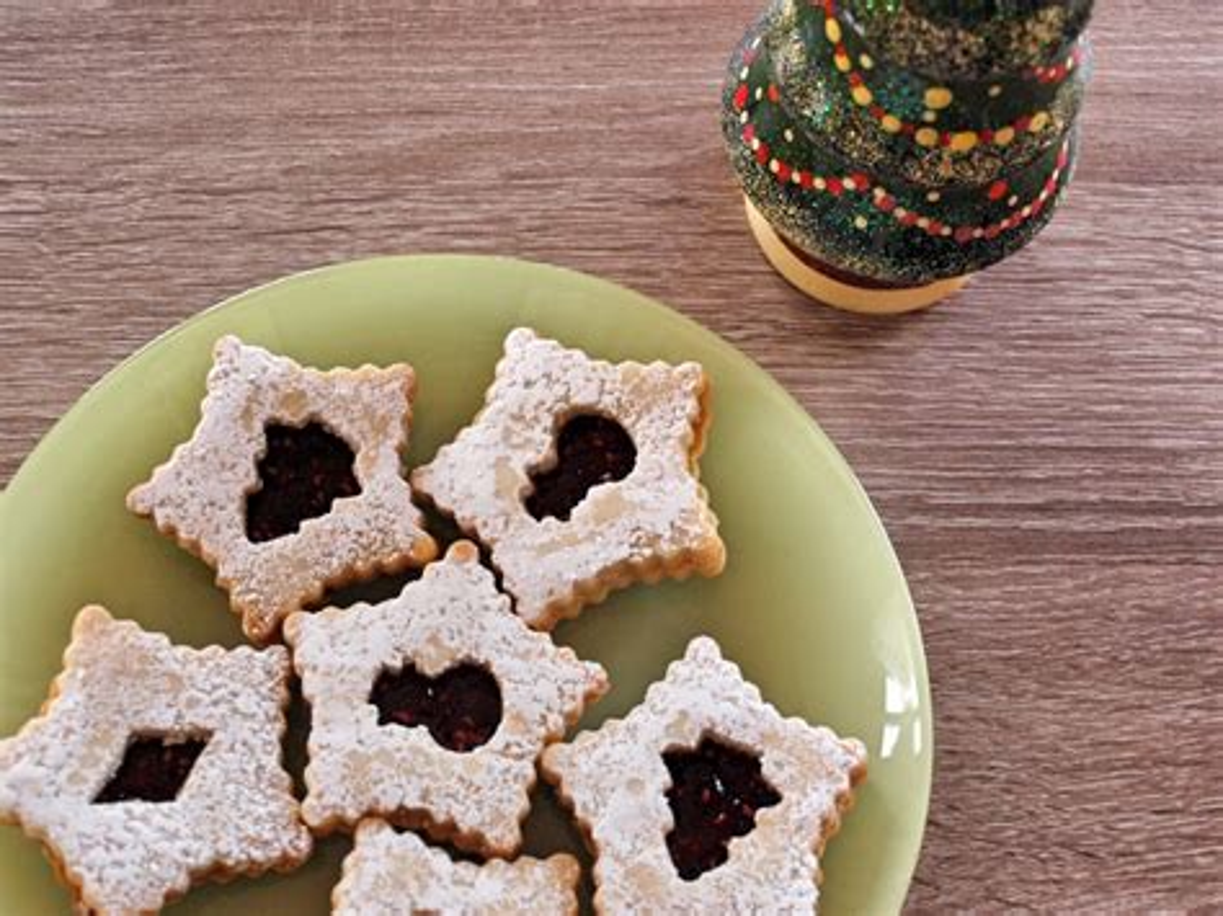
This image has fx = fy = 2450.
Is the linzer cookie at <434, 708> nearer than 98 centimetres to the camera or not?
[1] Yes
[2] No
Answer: 1
